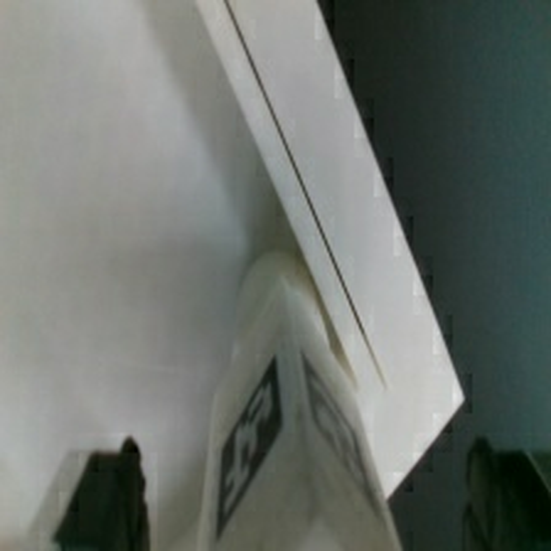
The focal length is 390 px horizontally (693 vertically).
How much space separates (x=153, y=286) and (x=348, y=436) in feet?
0.283

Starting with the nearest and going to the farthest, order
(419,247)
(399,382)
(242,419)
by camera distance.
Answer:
(242,419) < (399,382) < (419,247)

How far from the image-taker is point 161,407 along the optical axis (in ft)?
0.508

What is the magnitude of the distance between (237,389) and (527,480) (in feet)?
0.224

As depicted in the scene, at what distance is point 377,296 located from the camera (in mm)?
126

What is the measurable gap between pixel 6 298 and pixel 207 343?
2.92 inches

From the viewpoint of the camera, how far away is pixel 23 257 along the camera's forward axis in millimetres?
142

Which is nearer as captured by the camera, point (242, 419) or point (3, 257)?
point (242, 419)

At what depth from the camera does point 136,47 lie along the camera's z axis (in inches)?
5.25

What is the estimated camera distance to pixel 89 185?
140mm

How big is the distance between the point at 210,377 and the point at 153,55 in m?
0.070

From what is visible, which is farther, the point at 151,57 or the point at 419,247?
the point at 419,247

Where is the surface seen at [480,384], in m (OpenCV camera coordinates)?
(0.086, 0.027, 0.167)

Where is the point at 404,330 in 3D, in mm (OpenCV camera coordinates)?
(41, 11, 129)

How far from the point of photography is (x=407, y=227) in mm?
153

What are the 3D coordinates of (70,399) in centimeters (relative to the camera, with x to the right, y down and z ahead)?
(-8.1, 2.8, 15.2)

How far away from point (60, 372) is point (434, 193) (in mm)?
150

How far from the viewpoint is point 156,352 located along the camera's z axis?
15.1cm

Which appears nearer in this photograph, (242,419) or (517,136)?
(242,419)

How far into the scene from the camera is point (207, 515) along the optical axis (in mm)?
87

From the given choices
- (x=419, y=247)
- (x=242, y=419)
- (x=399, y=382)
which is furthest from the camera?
(x=419, y=247)

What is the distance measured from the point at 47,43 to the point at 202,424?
0.095 m

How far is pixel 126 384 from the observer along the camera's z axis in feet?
0.500
